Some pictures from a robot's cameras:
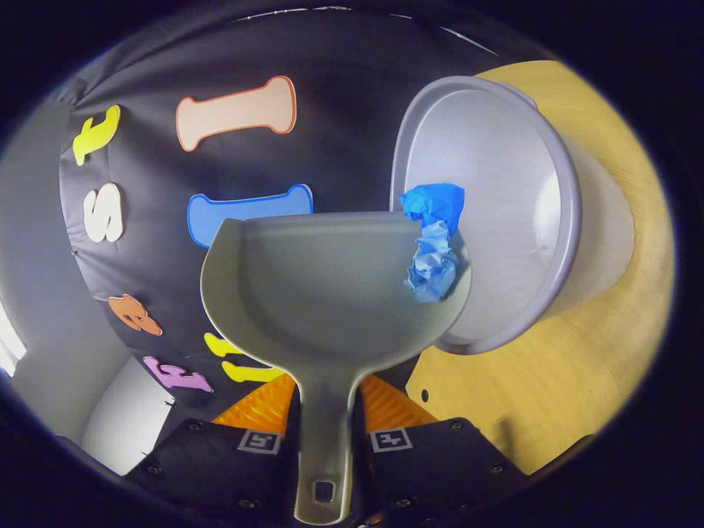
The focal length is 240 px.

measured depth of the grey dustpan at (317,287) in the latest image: 166 mm.
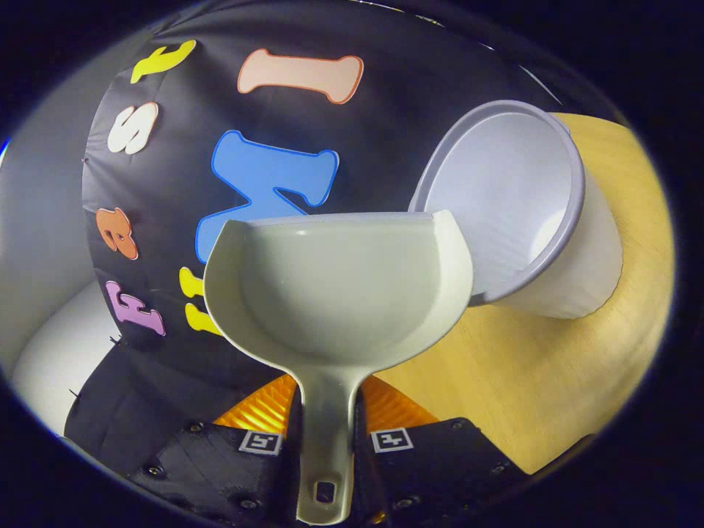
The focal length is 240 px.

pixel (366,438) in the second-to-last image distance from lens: 66 mm.
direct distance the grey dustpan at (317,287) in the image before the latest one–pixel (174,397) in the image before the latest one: 1274 mm.
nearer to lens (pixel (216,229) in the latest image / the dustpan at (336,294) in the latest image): The dustpan at (336,294) in the latest image.
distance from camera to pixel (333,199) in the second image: 579 mm.
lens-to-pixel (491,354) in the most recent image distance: 358 mm.
